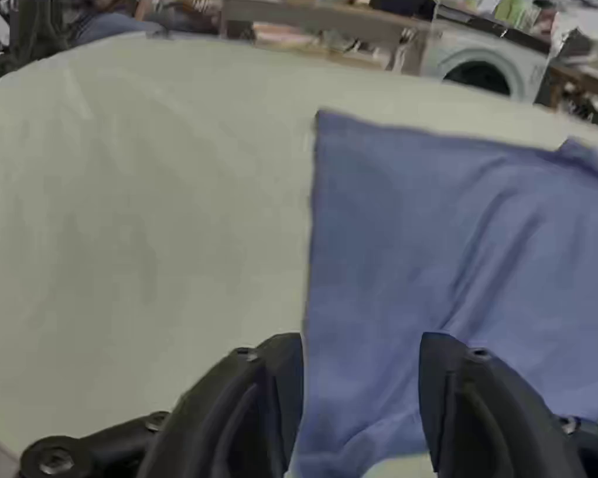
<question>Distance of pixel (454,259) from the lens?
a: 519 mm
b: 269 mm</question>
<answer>b</answer>
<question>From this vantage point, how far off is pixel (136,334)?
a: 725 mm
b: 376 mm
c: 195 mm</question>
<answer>c</answer>
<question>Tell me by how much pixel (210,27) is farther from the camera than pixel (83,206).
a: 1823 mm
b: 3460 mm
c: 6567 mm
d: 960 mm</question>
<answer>d</answer>
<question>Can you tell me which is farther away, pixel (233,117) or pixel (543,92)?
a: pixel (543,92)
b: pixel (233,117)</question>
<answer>a</answer>
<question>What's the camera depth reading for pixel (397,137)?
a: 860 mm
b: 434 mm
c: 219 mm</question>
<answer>b</answer>
